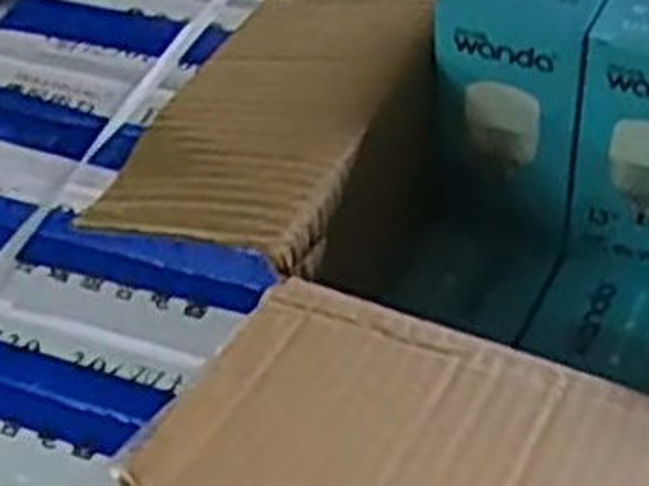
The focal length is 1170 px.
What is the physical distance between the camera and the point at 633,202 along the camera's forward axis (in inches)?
21.82

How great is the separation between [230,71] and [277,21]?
0.141ft

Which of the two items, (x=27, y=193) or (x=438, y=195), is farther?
(x=27, y=193)

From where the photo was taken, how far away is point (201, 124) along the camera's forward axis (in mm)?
542

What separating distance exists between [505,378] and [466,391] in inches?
0.62

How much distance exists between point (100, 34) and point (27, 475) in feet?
1.168

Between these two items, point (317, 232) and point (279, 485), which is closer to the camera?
point (279, 485)

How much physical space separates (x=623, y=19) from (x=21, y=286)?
1.149 feet

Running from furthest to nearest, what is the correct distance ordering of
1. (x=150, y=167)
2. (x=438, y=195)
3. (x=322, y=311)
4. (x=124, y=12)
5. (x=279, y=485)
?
1. (x=124, y=12)
2. (x=438, y=195)
3. (x=150, y=167)
4. (x=322, y=311)
5. (x=279, y=485)

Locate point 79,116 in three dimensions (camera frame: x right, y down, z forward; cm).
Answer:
(-15.3, -7.9, 73.4)

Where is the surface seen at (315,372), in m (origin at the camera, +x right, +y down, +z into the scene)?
(-0.003, 0.046, 0.413)

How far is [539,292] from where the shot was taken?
579 mm

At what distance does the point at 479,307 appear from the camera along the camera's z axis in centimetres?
57.6

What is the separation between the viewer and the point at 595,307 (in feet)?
1.874

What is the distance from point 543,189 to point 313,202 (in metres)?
0.147

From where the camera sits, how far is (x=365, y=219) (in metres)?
0.604

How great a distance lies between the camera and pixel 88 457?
564 mm

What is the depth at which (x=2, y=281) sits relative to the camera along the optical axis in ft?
2.132

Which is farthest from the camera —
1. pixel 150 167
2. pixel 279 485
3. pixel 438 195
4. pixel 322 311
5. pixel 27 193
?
pixel 27 193

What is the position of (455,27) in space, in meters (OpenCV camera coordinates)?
(0.061, -0.100, 0.539)

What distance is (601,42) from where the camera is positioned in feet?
1.649

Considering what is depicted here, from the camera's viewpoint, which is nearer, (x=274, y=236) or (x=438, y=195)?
(x=274, y=236)

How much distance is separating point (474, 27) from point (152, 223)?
0.170m
